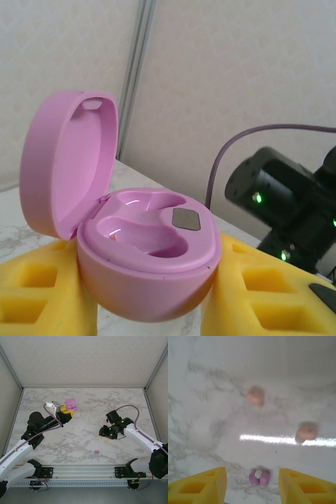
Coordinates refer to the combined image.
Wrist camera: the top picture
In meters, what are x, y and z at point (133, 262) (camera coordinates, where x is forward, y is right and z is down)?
(0.060, -0.008, 0.021)

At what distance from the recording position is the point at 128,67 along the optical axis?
2.753ft

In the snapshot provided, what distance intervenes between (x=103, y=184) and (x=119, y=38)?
29.56 inches

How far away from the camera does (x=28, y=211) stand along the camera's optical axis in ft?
0.209

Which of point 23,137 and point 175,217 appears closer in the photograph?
point 175,217

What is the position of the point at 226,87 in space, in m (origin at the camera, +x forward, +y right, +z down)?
(0.741, 0.155, -0.214)

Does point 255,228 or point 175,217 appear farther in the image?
point 255,228

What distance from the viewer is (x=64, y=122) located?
0.062 metres

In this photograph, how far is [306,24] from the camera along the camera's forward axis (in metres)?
0.620

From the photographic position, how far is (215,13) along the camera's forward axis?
0.702 metres

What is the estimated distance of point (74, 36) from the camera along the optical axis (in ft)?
2.039

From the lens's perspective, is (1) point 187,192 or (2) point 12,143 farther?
(1) point 187,192

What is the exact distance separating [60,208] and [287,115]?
0.701 metres

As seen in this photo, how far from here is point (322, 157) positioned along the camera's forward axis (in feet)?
2.208

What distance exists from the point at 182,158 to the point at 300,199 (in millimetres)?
588

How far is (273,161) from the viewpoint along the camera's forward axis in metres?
0.270

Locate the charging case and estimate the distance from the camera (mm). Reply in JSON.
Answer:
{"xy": [148, 255], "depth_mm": 63}

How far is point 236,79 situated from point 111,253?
0.731m

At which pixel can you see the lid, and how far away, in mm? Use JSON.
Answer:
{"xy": [67, 165], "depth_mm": 84}
